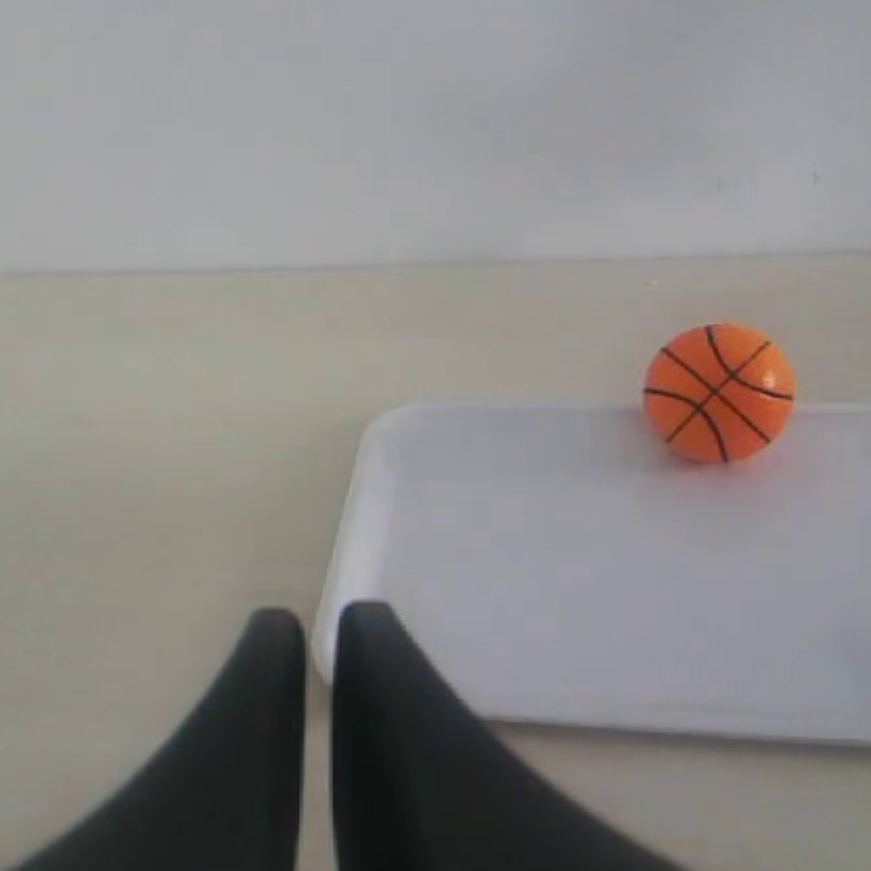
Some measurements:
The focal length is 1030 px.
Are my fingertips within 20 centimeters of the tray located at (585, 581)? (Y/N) N
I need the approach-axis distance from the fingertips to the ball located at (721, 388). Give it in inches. Close to 12.0 inches.
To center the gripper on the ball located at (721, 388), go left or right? The answer is right.
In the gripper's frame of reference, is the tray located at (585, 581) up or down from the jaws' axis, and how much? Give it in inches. For the arm to point straight at the tray located at (585, 581), its up/down shift in the gripper frame is 4.4 inches down.
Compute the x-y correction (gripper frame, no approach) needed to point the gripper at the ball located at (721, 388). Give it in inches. Move the gripper 6.4 inches right and 2.1 inches down.
